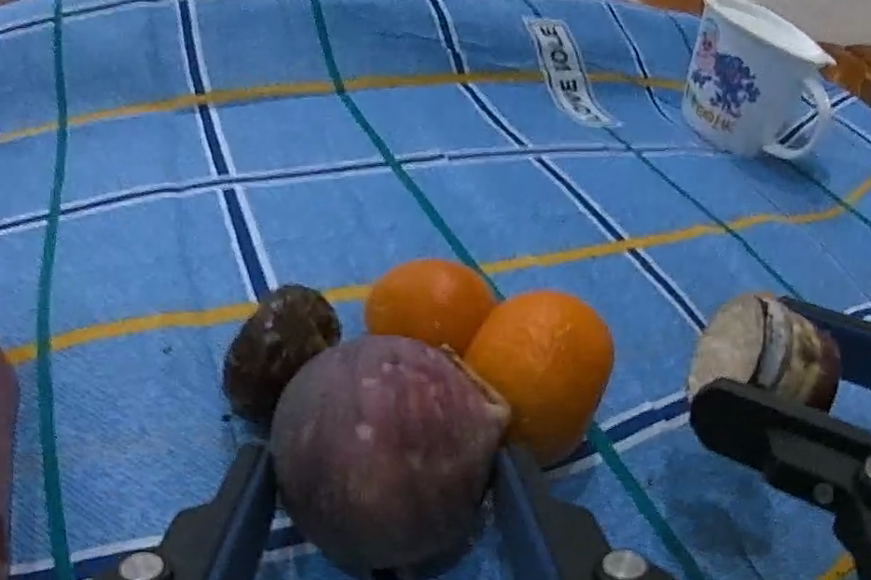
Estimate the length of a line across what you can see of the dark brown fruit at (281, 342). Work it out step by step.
Actual size ≈ 3.6 cm
Endpoints: (230, 403), (322, 294)
Apparent size = √((322 - 230)² + (403 - 294)²) = 143 px
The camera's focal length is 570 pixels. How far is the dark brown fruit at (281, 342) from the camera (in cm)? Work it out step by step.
Distance = focal length × actual size / apparent size = 570 × 3.6 / 143 = 14.3 cm
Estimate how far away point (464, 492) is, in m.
0.108
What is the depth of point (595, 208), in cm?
25.0
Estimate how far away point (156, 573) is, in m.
0.073
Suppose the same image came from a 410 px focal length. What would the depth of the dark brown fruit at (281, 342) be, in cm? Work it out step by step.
Distance = focal length × actual size / apparent size = 410 × 3.6 / 143 = 10.3 cm
